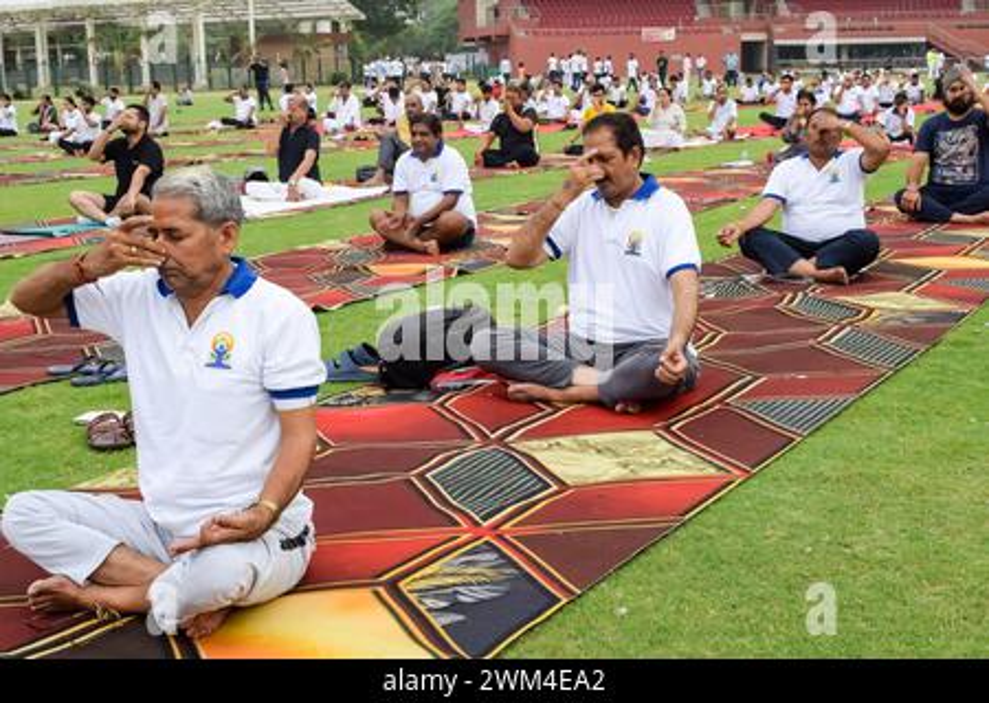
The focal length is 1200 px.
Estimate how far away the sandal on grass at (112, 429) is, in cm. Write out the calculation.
Endpoints: (85, 431), (134, 432)
Actual span ≈ 18.2 cm
Span in pixels = √((134 - 85)² + (432 - 431)²) = 49 px
Distance = focal length × actual span / span in pixels = 1200 × 18.2 / 49 = 445.7 cm
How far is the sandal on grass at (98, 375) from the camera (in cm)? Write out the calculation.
Endpoints: (70, 378), (126, 370)
Actual span ≈ 25.8 cm
Span in pixels = √((126 - 70)² + (378 - 370)²) = 57 px
Distance = focal length × actual span / span in pixels = 1200 × 25.8 / 57 = 543.2 cm
